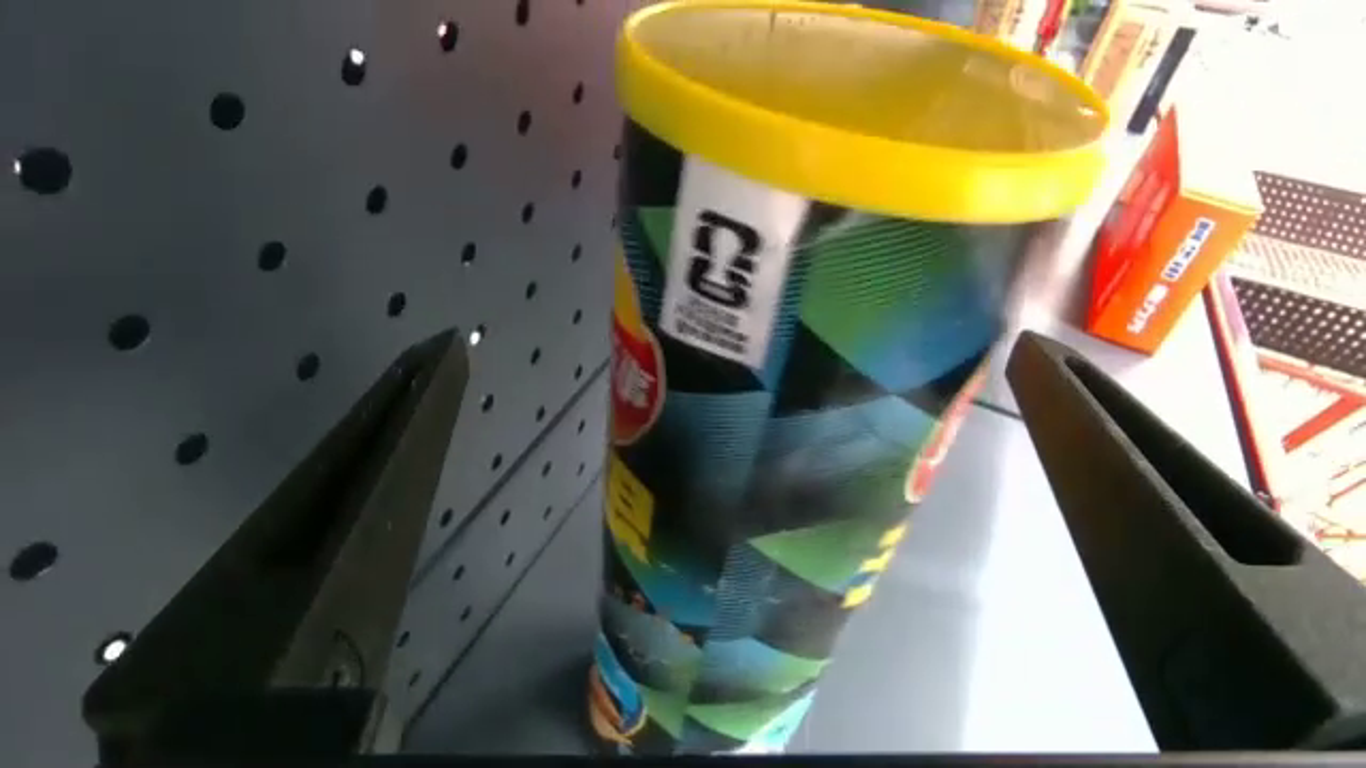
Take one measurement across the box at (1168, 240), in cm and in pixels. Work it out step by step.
Real span: about 13.0 cm
Endpoints: (1113, 340), (1222, 144)
Span in the image = sqrt((1222 - 1113)^2 + (340 - 144)^2) = 224 px
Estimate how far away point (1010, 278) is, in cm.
9.2
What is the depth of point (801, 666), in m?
0.153
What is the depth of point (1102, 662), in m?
0.231
